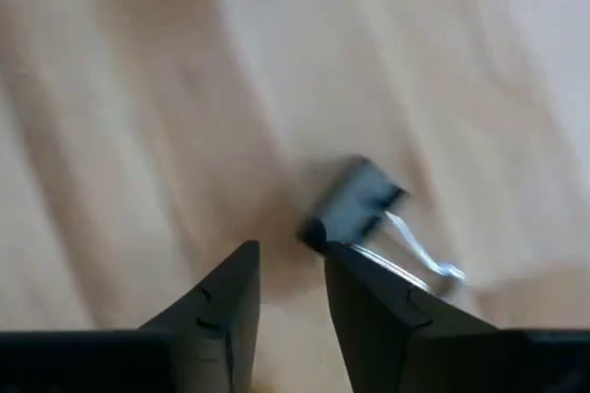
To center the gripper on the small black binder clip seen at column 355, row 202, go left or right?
right

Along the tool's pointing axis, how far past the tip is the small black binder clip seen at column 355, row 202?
1.0 centimeters

